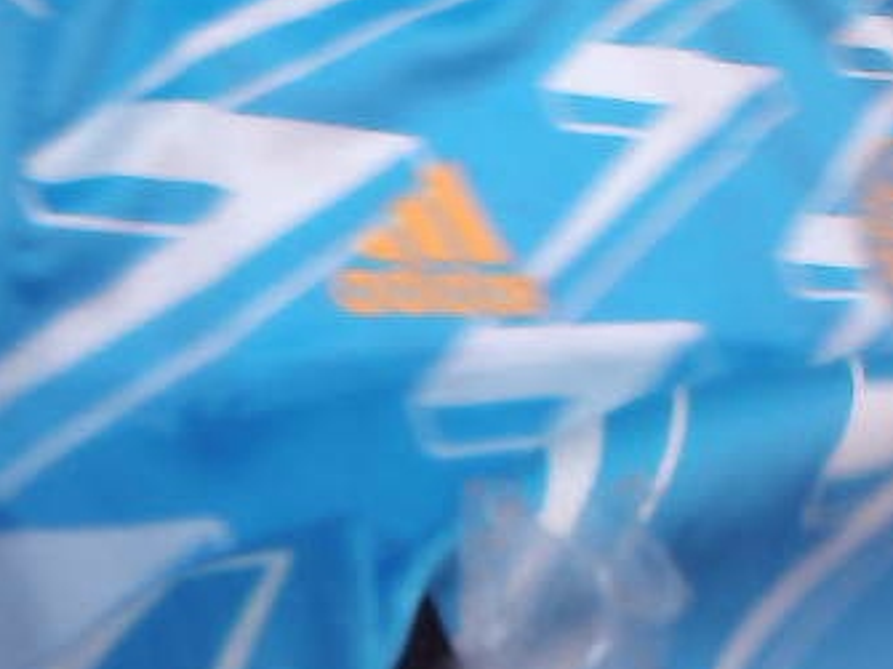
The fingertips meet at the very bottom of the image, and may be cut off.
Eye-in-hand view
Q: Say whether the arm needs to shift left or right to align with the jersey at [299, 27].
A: I'd say left.
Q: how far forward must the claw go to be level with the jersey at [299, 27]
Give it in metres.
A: About 0.167 m, forward only.
